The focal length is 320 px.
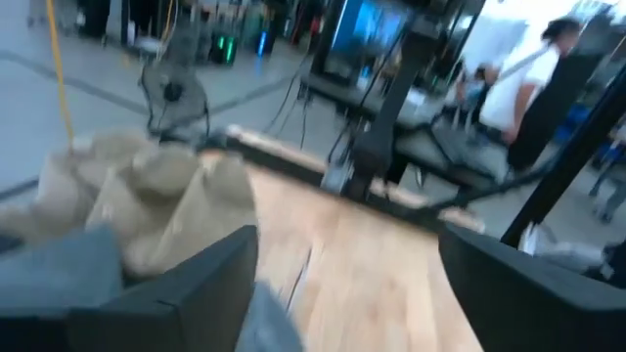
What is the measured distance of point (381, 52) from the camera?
4.578 feet

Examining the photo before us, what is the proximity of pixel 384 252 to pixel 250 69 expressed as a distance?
518.3 centimetres

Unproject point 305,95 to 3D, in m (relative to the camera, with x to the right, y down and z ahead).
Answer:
(-0.038, -0.318, 1.199)

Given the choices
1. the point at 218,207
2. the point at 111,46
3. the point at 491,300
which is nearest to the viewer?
the point at 491,300

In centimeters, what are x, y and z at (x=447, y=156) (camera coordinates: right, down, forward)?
(42.5, -7.2, 101.8)

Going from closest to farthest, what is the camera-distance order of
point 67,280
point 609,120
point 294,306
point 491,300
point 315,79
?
point 491,300 < point 67,280 < point 294,306 < point 609,120 < point 315,79

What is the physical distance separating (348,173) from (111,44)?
186.18 inches

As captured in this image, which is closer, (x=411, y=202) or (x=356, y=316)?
(x=356, y=316)

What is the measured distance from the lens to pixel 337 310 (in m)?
0.456

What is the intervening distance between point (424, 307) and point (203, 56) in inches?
208.83

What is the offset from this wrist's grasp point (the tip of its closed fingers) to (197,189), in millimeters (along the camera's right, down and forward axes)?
(-111, -11, 160)

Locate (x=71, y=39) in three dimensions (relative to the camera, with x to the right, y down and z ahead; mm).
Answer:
(-3011, -1727, 3869)

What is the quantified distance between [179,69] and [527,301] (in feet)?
9.004

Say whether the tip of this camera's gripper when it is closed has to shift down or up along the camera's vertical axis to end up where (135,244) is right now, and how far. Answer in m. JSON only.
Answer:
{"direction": "down", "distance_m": 0.033}

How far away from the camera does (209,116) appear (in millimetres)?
3159

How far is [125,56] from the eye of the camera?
156.50 inches

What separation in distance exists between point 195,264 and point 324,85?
1.114m

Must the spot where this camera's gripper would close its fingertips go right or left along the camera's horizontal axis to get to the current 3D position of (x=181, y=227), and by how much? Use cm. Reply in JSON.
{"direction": "left", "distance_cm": 11.6}

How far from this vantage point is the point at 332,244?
1.913 ft

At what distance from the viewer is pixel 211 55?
5.031 metres

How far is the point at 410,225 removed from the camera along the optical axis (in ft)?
2.399

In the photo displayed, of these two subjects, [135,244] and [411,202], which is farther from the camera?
[411,202]

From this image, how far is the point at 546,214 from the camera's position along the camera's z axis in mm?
663

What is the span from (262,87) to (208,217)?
4.710 meters

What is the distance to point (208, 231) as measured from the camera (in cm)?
25.8

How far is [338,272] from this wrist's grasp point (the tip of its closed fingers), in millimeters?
439

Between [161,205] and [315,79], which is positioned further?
[315,79]
